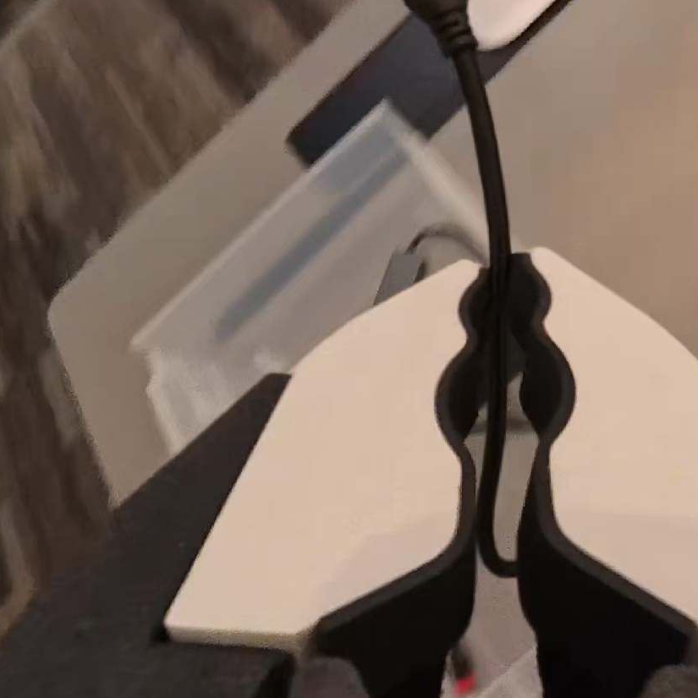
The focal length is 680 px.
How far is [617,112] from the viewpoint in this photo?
1.390 ft

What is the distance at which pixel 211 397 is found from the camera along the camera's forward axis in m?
0.467

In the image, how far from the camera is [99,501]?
1.708 metres

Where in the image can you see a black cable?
(495, 165)

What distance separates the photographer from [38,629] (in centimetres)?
7.3

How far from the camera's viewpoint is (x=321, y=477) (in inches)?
3.27

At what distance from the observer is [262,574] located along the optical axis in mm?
73

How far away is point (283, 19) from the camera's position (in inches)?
73.19
